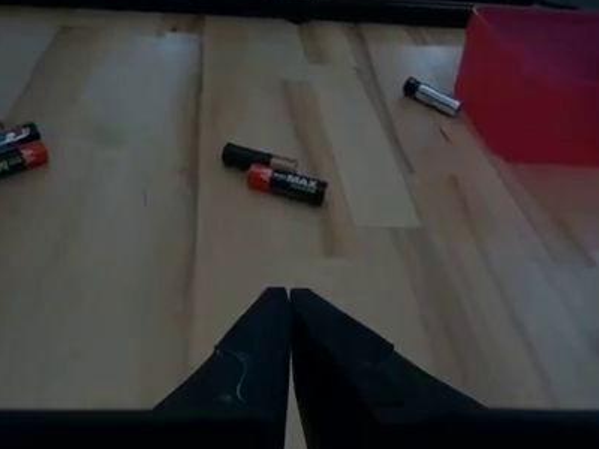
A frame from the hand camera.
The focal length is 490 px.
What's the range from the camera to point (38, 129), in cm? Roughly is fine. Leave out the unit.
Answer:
32
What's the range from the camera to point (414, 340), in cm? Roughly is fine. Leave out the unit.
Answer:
24
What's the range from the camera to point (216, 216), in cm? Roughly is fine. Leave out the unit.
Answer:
28
